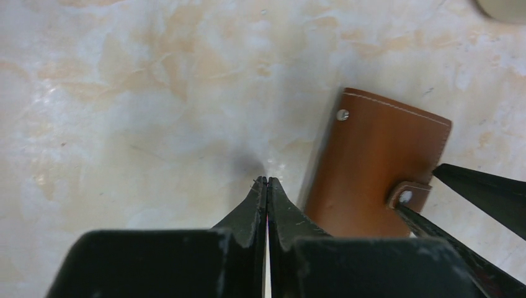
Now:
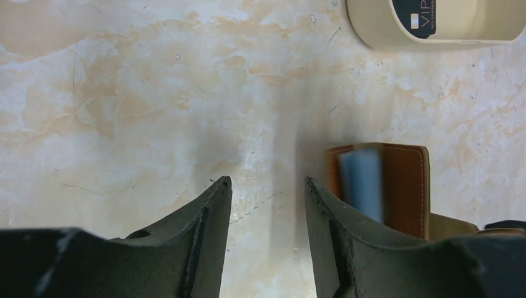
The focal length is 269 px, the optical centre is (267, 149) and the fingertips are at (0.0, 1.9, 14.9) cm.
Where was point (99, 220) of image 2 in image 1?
[165, 189]
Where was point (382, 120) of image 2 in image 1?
[484, 110]
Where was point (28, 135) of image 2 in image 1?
[103, 89]
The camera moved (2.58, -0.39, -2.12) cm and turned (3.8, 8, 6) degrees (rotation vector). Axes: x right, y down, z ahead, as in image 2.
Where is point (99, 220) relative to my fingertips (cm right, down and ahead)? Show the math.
Same point in image 1: (165, 189)
Lens distortion: small
Without the rotation = (165, 189) rotated by (-3.8, -8, -6) degrees = (124, 224)
Shift in x = 124 - 99 = 25 px
Pixels from centre = 124 - 267 = -143 px
Depth = (focal length × move right - pixels from centre × move ahead) / shift = (269 × 2.58 - (-143) × (-2.12)) / 25 = (694.02 - 303.16) / 25 = 390.86 / 25 = 15.6 cm
Right of the camera ≈ -9.9 cm
Down from the camera ≈ 4.2 cm
From the fingertips = (right, down, depth) - fingertips = (-9.9, 4.2, 15.6) - (0.0, 1.9, 14.9) = (-9.9, 2.3, 0.7) cm
If I closed now, would that point be between the fingertips? no
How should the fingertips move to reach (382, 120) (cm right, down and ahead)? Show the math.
Same point in image 1: (484, 110)
Lens distortion: small
Without the rotation = (484, 110) rotated by (-3.8, -8, -6) degrees = (423, 112)
Shift in x = 423 - 382 = 41 px
Pixels from centre = 423 - 267 = 156 px
Depth = (focal length × move right - pixels from centre × move ahead) / shift = (269 × 2.58 - 156 × (-2.12)) / 41 = (694.02 - (-330.72)) / 41 = 1024.74 / 41 = 25.0 cm
Right of the camera = (x - centre x) × depth / focal length = (382 - 267) × 25.0 / 269 = 10.7 cm
Down from the camera = (y - centre y) × depth / focal length = (120 - 149) × 25.0 / 269 = -2.7 cm
From the fingertips = (right, down, depth) - fingertips = (10.7, -2.7, 25.0) - (0.0, 1.9, 14.9) = (10.7, -4.6, 10.1) cm
If I closed now, would that point be between the fingertips? no
